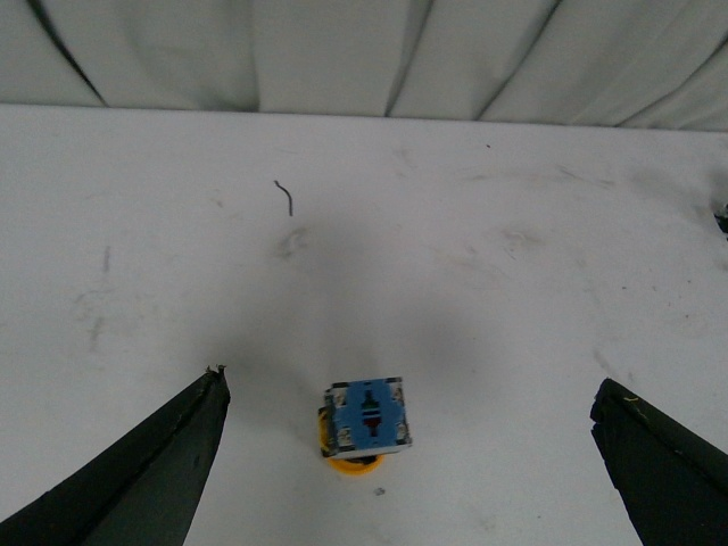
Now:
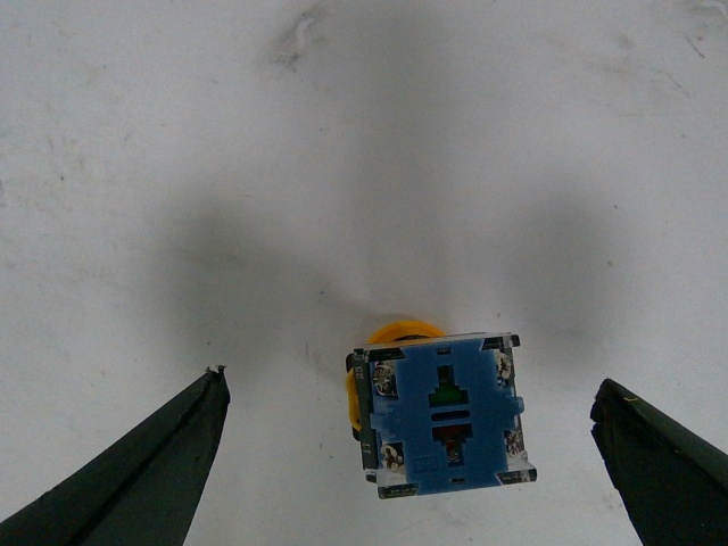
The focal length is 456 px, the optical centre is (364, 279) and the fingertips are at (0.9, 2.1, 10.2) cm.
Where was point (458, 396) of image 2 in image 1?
[375, 404]
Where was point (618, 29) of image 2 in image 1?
[468, 244]
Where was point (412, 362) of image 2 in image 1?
[353, 388]
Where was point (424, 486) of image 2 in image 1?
[359, 445]
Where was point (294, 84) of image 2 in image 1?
[287, 268]
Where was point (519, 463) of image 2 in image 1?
[404, 436]
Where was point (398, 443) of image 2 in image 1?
[347, 426]
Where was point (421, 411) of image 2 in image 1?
[357, 411]
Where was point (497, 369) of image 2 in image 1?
[393, 392]
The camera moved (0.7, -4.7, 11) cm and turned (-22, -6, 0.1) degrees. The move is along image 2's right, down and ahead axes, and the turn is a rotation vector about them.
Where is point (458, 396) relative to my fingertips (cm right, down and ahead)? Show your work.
Match in image 1: (375, 404)
Lens distortion: small
Corrected for the turn = (375, 404) rotated by (22, 6, -0.1) degrees = (423, 226)
Parallax in y = 226 - 396 = -170 px
Pixels from centre = 226 - 279 = -53 px
Depth = (focal length * move down - pixels from centre * move ahead) / parallax = (456 * (-4.7) - (-53) * 11) / (-170) = (-2143.2 - (-583)) / (-170) = -1560.2 / (-170) = 9.2 cm
Right of the camera = (x - centre x) * depth / focal length = (458 - 364) * 9.2 / 456 = 1.9 cm
Down from the camera = (y - centre y) * depth / focal length = (396 - 279) * 9.2 / 456 = 2.4 cm
From the fingertips = (right, down, depth) - fingertips = (1.9, 2.4, 9.2) - (0.9, 2.1, 10.2) = (1.0, 0.3, -1.0) cm
If I closed now, would that point be between the fingertips? yes
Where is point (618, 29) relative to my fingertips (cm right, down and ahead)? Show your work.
Match in image 1: (468, 244)
Lens distortion: small
Corrected for the turn = (468, 244) rotated by (22, 6, -0.1) degrees = (535, 48)
Parallax in x = 535 - 618 = -83 px
Pixels from centre = 535 - 364 = 171 px
Depth = (focal length * move right - pixels from centre * move ahead) / parallax = (456 * 0.7 - 171 * 11) / (-83) = (319.2 - 1881) / (-83) = -1561.8 / (-83) = 18.8 cm
Right of the camera ≈ 10.6 cm
Down from the camera ≈ -10.5 cm
From the fingertips = (right, down, depth) - fingertips = (10.6, -10.5, 18.8) - (0.9, 2.1, 10.2) = (9.7, -12.6, 8.6) cm
If I closed now, would that point be between the fingertips? no
